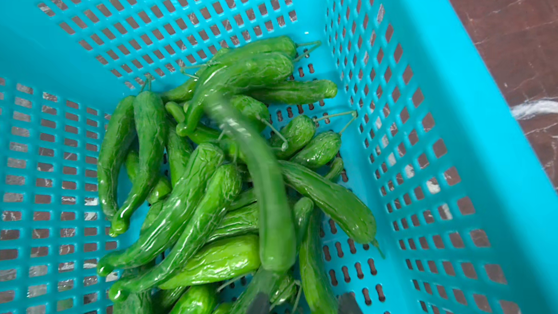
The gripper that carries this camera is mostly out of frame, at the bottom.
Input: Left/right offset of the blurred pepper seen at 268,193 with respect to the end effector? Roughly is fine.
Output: 2 centimeters to the left.
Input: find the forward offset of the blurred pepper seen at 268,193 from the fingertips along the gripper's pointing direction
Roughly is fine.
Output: ~7 centimeters.
